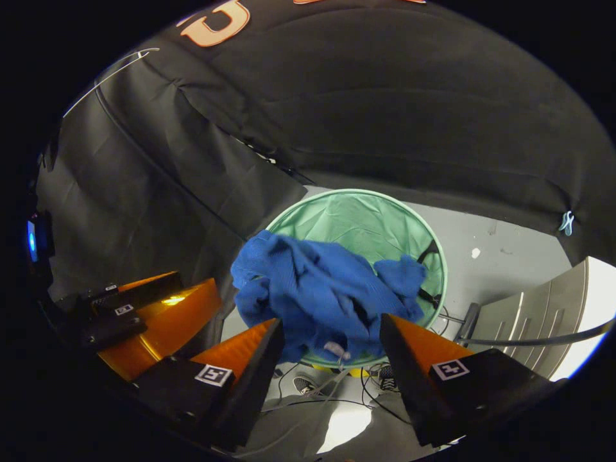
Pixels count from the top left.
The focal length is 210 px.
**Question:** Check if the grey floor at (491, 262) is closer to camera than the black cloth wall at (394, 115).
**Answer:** no

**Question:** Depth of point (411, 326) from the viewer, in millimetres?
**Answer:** approx. 112mm

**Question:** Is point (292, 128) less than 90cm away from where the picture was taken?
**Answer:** yes

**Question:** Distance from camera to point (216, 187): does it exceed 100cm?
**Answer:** no

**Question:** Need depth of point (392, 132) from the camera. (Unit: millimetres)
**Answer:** approx. 471mm

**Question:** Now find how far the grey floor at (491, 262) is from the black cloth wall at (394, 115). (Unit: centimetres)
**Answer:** approx. 71.6cm

